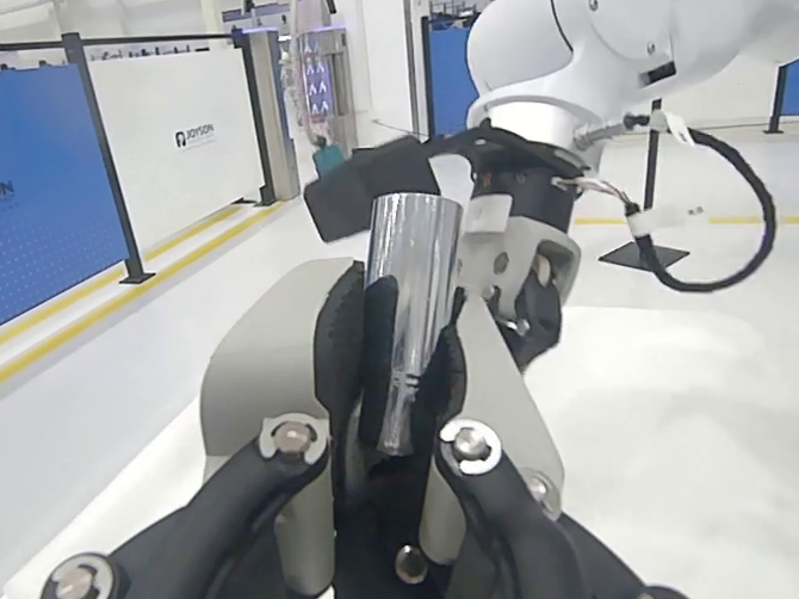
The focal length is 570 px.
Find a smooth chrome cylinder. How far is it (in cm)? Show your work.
Pixel: (413, 246)
Edges: (394, 454), (418, 193)
Span in pixels = sqrt((418 - 394)**2 + (454 - 193)**2) = 262 px
Physical span ~ 5.2 cm
Depth = focal length * physical span / span in pixels = 570 * 5.2 / 262 = 11.3 cm
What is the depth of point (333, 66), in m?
4.970
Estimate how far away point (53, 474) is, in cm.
156.8
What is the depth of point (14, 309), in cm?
235.2
